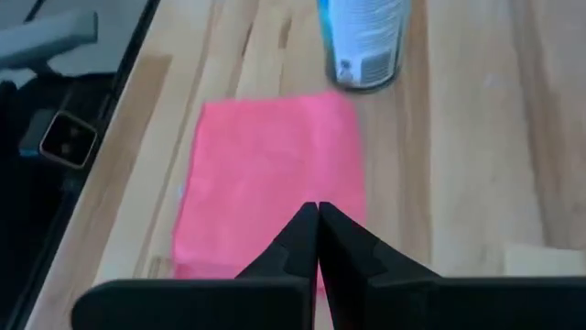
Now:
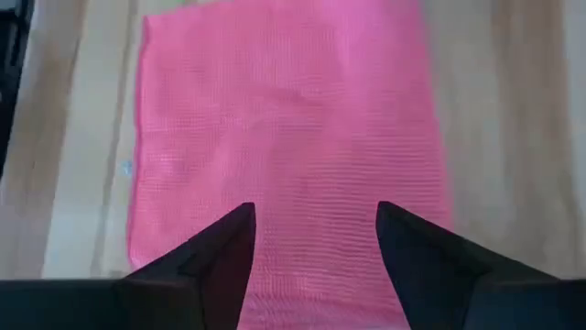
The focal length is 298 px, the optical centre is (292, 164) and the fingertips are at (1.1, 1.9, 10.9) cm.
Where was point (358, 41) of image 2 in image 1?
[327, 133]
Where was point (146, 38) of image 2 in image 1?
[202, 115]
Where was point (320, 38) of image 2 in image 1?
[306, 129]
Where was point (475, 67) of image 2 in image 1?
[387, 153]
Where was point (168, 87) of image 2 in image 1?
[214, 145]
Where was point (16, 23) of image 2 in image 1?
[110, 94]
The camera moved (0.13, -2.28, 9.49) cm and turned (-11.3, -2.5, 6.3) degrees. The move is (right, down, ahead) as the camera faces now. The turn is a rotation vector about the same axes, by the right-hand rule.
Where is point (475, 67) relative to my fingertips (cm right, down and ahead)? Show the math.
Same point in image 1: (387, 153)
Lens distortion: small
Without the rotation = (387, 153) rotated by (11.3, 2.5, -6.3) degrees = (400, 81)
Shift in x = 400 - 475 = -75 px
Pixels from centre = 400 - 292 = 108 px
Depth = (focal length * move right - pixels from centre * move ahead) / shift = (298 * 0.13 - 108 * 9.49) / (-75) = (38.74 - 1024.92) / (-75) = -986.18 / (-75) = 13.1 cm
Right of the camera: about 8.2 cm
Down from the camera: about -4.3 cm
Offset = (right, down, depth) - fingertips = (8.2, -4.3, 13.1) - (1.1, 1.9, 10.9) = (7.1, -6.2, 2.2) cm
Between the fingers? no
